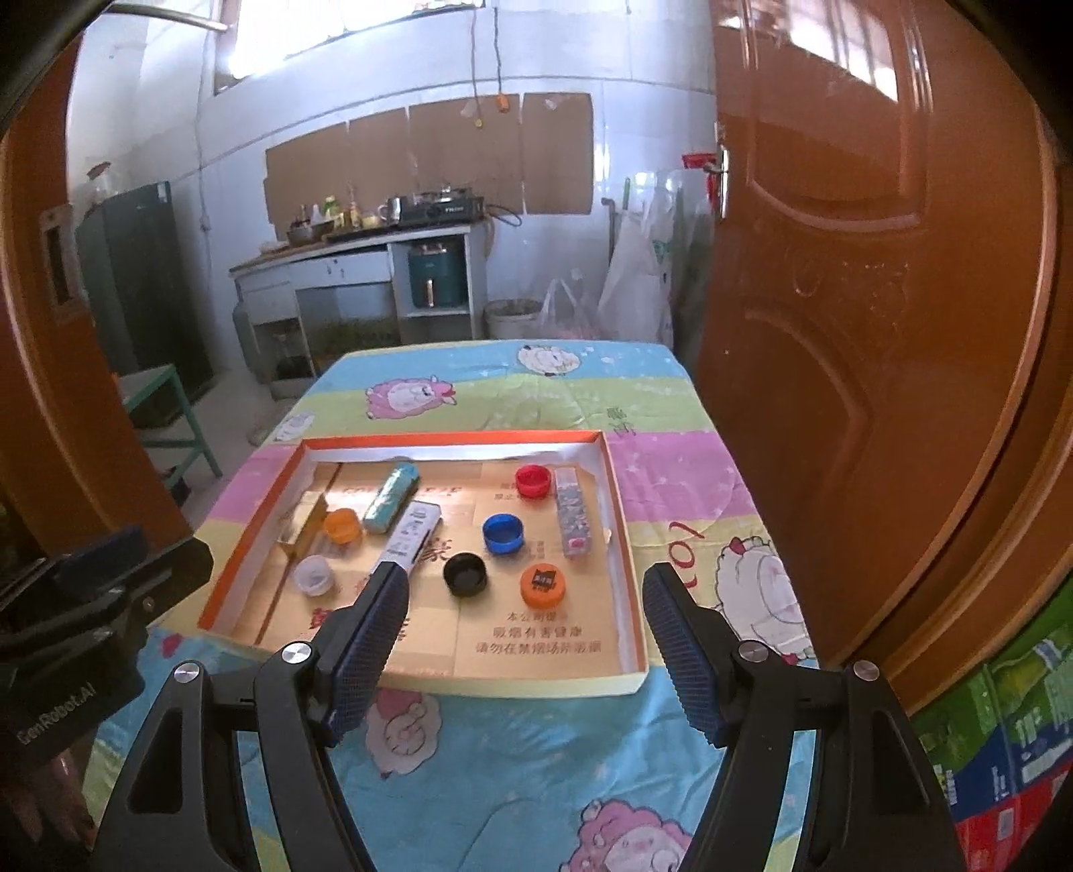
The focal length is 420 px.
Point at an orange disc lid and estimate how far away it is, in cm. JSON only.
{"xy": [542, 582], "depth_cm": 26.1}
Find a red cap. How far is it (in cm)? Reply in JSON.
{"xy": [530, 479], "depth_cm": 35.8}
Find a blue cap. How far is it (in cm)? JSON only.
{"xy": [504, 534], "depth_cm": 30.2}
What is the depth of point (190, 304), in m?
1.889
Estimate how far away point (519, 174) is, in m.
1.660
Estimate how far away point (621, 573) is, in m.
0.267
